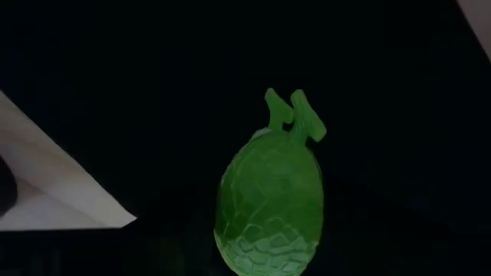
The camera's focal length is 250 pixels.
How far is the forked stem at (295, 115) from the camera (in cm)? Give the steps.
Actual span ≈ 1.8 cm
Edge pixels: (293, 92), (298, 142)
Span in the image = √((298 - 293)² + (142 - 92)²) = 50 px
Depth = focal length · actual span / span in the image = 250 · 1.8 / 50 = 9.0 cm
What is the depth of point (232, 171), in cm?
9.2
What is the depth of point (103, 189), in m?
0.141
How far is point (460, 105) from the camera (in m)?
0.085
